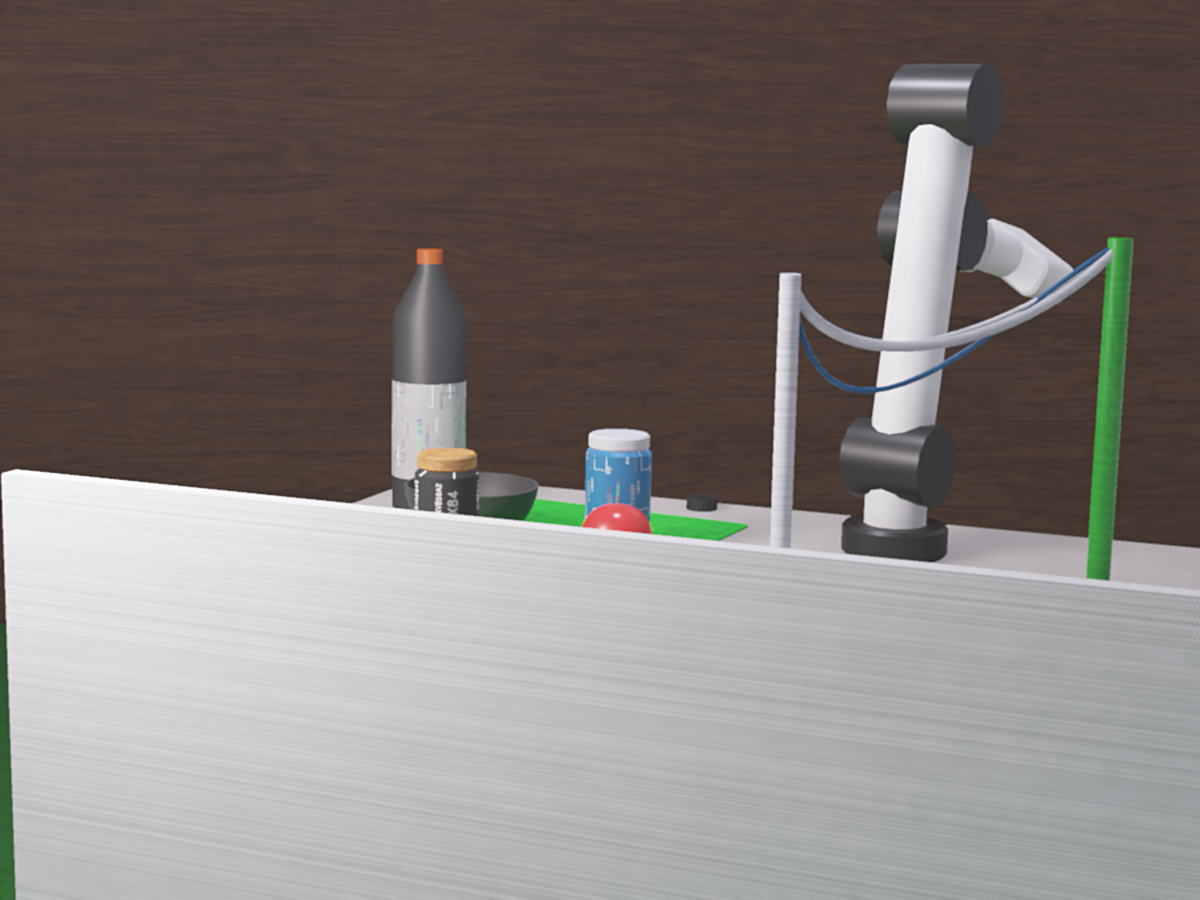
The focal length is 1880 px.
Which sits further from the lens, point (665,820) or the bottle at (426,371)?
The bottle at (426,371)
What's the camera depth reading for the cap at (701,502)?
Roughly 2.28 meters
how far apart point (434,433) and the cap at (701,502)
Roughly 0.34 meters
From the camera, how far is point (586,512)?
Roughly 2.05 meters
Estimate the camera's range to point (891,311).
Roughly 2.05 meters
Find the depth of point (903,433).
Roughly 2.03 meters
